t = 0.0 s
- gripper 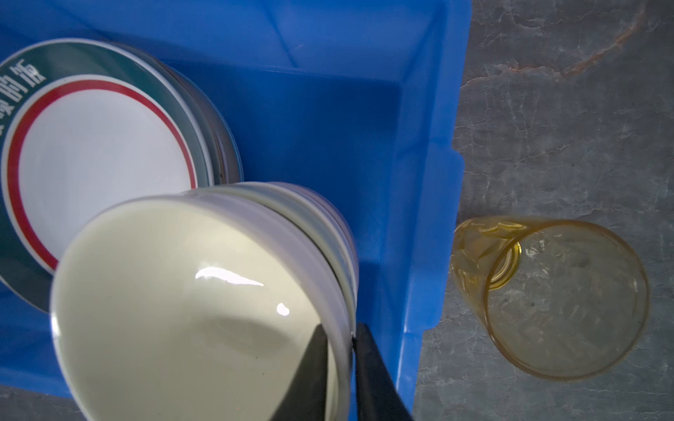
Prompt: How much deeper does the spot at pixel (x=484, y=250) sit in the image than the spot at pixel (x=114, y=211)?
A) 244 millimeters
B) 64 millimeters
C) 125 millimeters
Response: B)

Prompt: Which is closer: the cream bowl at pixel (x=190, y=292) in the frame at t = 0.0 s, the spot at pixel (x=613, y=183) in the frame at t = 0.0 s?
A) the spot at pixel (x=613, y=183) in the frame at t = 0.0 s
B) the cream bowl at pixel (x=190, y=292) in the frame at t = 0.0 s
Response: B)

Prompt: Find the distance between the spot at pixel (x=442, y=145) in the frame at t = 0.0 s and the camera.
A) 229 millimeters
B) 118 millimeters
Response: B)

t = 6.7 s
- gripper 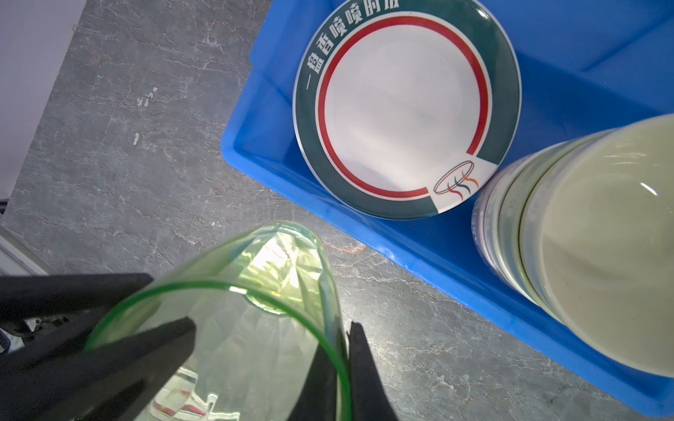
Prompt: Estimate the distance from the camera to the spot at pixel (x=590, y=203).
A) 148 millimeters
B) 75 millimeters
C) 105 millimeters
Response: A)

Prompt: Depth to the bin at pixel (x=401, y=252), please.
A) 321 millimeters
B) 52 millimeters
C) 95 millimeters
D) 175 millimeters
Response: D)

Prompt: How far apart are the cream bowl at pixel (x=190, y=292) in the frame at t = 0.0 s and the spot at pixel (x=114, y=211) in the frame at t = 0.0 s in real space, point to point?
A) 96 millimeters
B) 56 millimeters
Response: B)

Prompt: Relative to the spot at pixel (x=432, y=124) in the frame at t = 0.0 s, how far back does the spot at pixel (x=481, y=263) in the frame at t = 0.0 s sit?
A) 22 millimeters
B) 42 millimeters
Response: A)

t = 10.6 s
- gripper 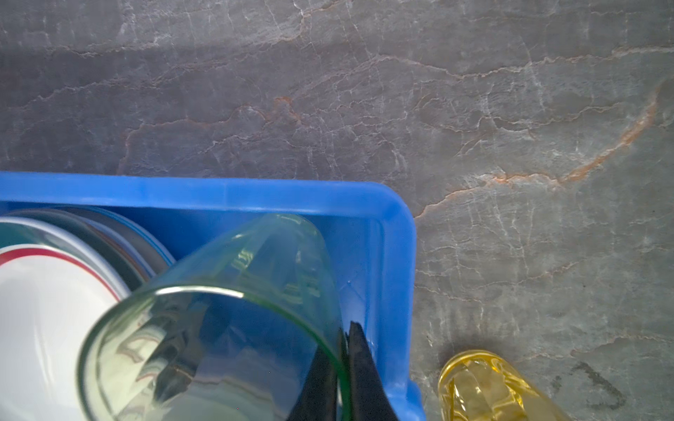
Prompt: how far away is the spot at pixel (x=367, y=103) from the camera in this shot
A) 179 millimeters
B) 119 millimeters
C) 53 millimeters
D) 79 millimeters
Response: A)

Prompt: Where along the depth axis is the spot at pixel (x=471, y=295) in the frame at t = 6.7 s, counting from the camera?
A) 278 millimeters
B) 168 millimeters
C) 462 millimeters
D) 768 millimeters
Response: B)

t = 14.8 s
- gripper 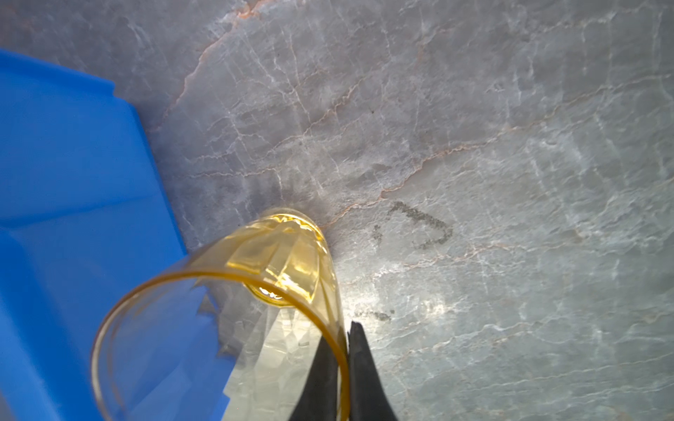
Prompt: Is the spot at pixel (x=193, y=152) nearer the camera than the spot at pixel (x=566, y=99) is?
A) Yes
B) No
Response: B)

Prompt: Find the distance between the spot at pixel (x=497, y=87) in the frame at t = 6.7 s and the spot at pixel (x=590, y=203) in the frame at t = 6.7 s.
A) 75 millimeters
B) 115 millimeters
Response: B)

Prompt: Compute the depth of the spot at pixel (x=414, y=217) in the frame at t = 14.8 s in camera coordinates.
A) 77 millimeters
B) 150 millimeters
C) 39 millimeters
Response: B)

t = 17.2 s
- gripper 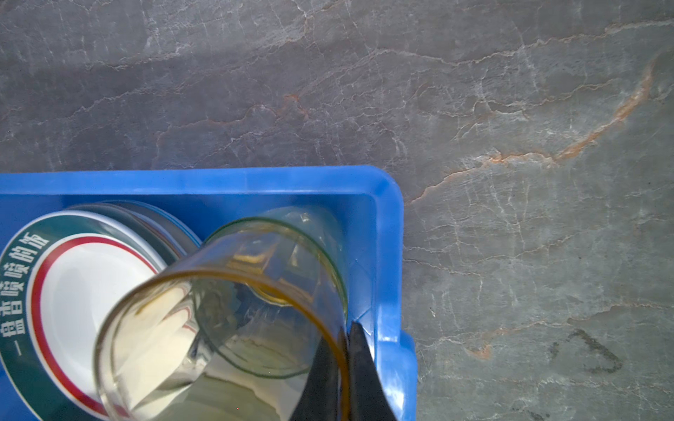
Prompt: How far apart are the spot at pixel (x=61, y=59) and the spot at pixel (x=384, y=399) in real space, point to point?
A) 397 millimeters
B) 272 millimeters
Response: A)

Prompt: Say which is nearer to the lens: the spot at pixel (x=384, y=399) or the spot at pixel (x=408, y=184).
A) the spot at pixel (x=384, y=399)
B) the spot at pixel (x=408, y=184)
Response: A)

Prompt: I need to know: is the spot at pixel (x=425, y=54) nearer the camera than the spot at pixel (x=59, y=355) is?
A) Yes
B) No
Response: A)

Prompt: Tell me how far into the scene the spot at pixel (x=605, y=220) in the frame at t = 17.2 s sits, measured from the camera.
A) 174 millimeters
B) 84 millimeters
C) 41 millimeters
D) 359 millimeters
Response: A)

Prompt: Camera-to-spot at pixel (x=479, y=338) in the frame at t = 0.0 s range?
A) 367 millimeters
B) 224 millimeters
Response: B)

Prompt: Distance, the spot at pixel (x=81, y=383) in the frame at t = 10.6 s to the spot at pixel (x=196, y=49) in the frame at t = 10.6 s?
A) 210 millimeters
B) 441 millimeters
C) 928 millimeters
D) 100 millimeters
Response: A)

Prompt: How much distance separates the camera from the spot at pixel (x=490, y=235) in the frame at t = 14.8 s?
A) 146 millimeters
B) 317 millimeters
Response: A)

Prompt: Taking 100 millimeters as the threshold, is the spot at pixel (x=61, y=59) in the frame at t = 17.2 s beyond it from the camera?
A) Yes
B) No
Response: A)

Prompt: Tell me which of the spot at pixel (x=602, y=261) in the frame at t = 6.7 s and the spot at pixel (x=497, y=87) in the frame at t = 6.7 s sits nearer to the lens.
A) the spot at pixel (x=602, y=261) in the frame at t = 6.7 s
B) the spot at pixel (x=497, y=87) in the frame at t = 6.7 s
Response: A)

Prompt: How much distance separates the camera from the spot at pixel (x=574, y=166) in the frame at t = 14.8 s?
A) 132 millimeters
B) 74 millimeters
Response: A)

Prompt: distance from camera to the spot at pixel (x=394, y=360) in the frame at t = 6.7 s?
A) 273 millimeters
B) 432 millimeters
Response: A)

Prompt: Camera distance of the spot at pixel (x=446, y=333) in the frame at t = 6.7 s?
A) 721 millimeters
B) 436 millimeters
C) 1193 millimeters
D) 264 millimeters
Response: D)

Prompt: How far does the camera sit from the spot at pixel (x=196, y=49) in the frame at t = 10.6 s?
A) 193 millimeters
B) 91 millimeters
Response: A)

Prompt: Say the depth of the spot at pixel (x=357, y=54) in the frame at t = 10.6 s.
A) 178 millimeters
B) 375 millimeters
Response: A)

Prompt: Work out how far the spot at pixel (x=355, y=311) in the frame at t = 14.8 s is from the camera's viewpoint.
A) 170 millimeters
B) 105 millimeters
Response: A)

